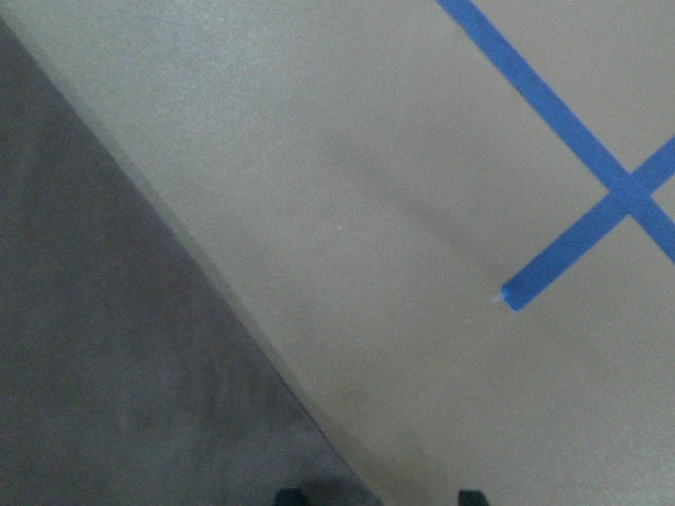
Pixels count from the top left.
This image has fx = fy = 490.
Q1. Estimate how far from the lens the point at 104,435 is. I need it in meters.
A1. The point at 104,435 sits about 0.160 meters away.

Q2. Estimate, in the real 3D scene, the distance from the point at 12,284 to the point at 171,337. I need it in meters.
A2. About 0.058 meters apart.

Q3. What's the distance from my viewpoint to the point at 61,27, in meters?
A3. Roughly 0.181 meters from the viewpoint.

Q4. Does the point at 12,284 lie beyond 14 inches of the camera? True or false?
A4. false

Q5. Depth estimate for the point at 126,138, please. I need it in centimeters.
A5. That's 17.5 centimeters.

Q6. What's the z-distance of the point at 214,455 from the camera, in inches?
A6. The camera is 6.3 inches from the point at 214,455.

